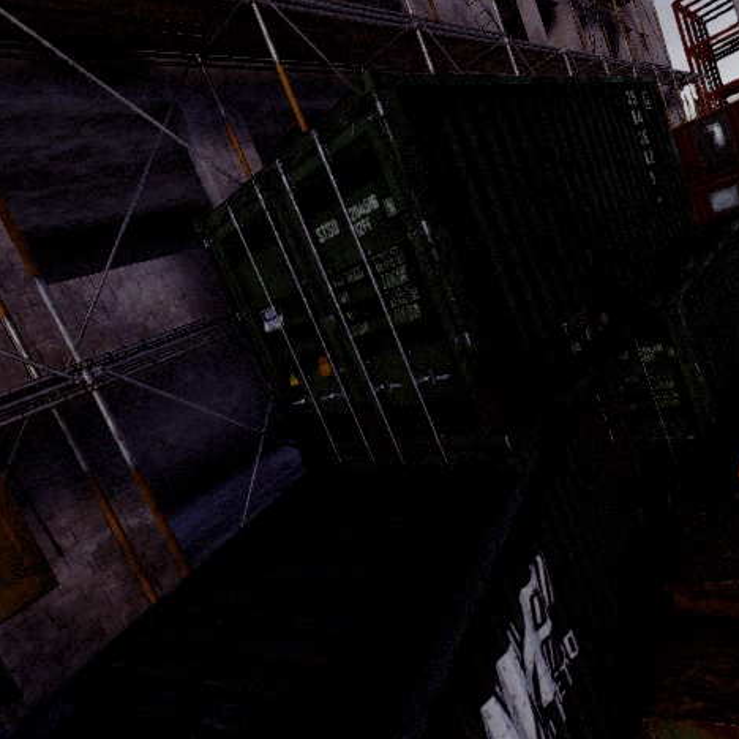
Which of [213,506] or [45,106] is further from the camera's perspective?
[213,506]

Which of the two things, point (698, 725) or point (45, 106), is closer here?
point (698, 725)

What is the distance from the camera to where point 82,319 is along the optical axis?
249 inches

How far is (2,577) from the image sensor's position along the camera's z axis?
2656 mm

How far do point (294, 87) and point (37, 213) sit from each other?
6371mm

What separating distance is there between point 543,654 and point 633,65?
2466 centimetres

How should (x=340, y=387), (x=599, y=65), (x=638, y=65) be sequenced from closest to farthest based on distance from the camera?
1. (x=340, y=387)
2. (x=599, y=65)
3. (x=638, y=65)

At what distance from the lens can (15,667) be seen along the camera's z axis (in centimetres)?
536

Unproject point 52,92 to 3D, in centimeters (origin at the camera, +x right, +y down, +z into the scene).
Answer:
(-407, -357, 652)

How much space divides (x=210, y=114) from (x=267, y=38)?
175cm

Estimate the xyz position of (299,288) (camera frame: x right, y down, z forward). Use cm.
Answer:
(-56, -66, 406)

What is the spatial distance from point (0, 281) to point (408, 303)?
5076 millimetres

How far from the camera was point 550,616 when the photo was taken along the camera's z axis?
3.15 meters

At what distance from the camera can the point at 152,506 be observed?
16.0 ft

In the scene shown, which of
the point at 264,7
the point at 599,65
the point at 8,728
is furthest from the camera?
the point at 599,65

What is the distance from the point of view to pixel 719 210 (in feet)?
64.2

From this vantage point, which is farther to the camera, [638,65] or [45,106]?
[638,65]

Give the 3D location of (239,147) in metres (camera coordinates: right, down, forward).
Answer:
(-2.08, -3.55, 8.06)

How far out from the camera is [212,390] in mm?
15980

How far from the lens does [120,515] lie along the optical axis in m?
6.28

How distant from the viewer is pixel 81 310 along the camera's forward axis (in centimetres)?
634

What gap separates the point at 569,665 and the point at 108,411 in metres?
4.26

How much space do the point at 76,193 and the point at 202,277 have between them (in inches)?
220
